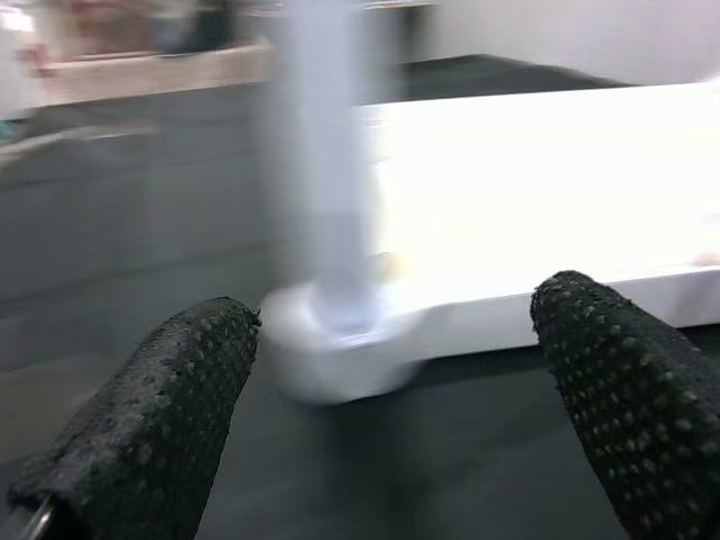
If you measured straight from the spot at (x=300, y=521) to the spot at (x=659, y=394) with a ruler, what would you get? Tell me briefly.
11 centimetres or so.
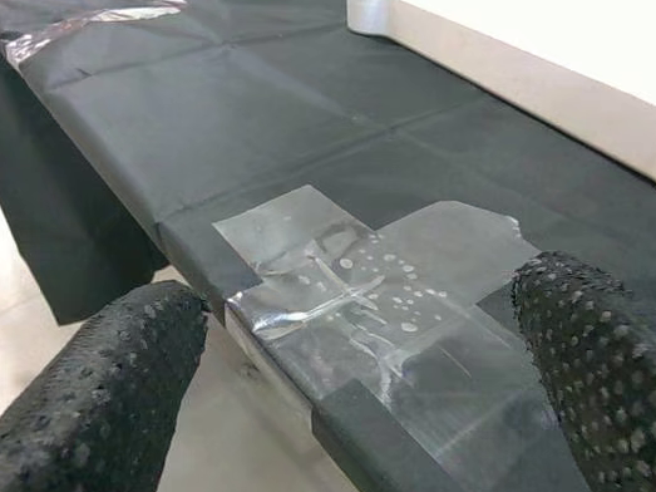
If you measured straight from the spot at (x=363, y=250) to the spot at (x=26, y=65) with a ruler, what would you get? Tell me briefly.
32 centimetres or so.
